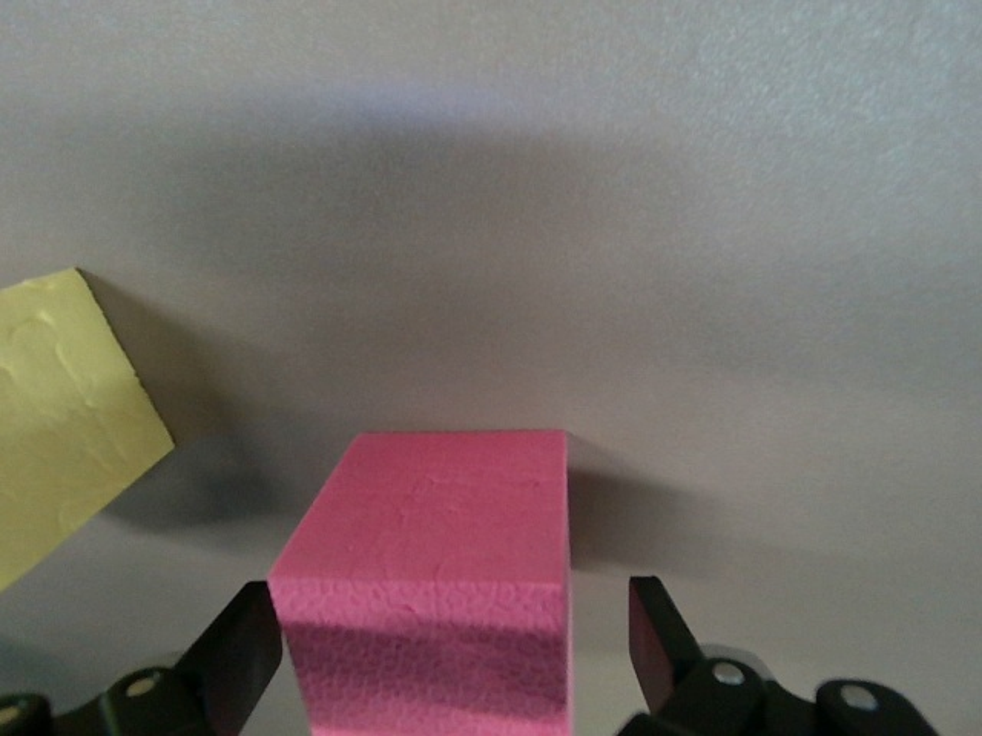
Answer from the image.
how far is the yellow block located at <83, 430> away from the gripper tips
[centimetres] 10.7
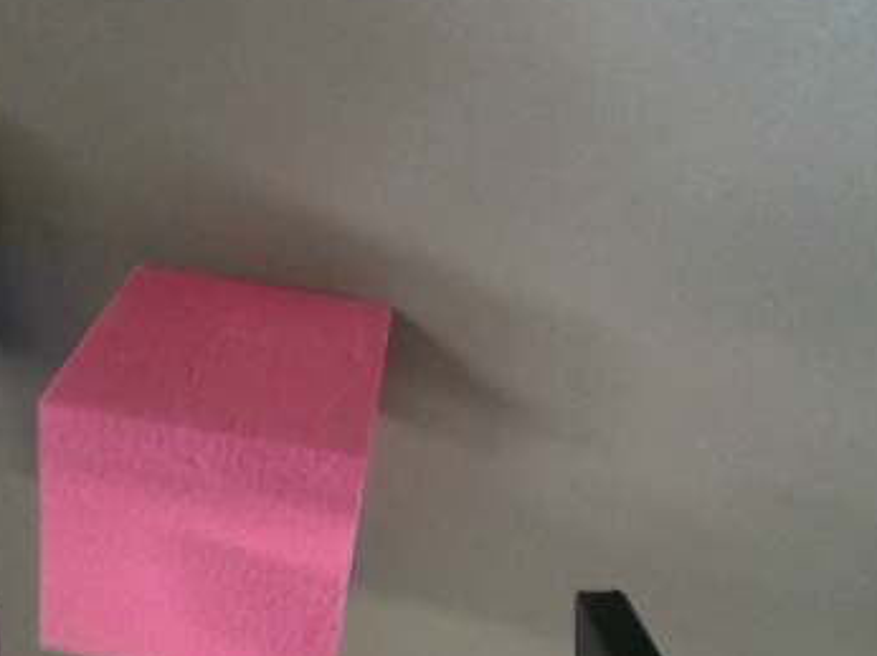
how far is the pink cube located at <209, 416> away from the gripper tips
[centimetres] 3.6
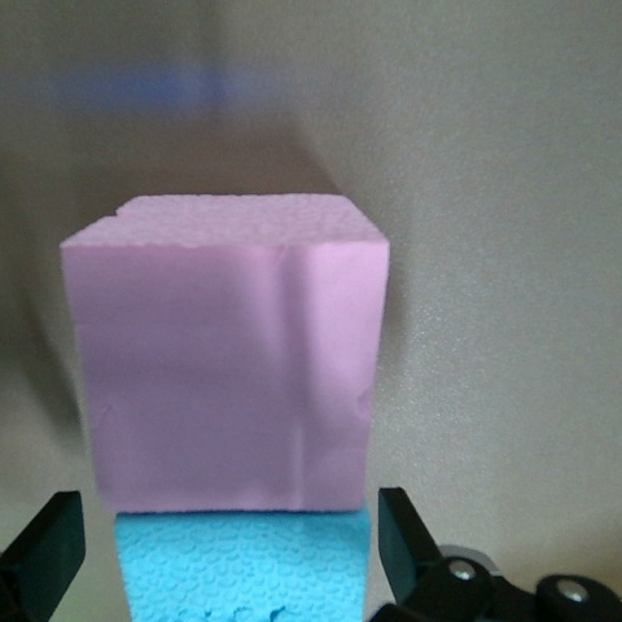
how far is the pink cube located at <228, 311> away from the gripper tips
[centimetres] 9.1
